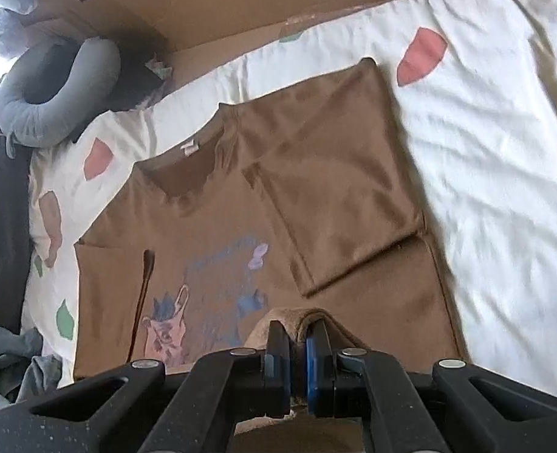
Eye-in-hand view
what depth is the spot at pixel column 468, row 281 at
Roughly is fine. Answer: 34 centimetres.
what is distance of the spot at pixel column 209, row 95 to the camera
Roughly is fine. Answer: 67 centimetres.
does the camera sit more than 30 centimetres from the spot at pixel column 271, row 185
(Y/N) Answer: Y.
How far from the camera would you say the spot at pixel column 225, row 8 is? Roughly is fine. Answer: 68 centimetres.
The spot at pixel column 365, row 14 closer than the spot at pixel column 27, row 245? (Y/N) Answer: Y.
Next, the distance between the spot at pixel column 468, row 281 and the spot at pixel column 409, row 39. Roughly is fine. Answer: 28 centimetres.
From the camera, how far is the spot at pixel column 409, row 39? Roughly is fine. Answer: 47 centimetres.
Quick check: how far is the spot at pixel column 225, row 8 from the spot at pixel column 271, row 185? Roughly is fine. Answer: 37 centimetres.
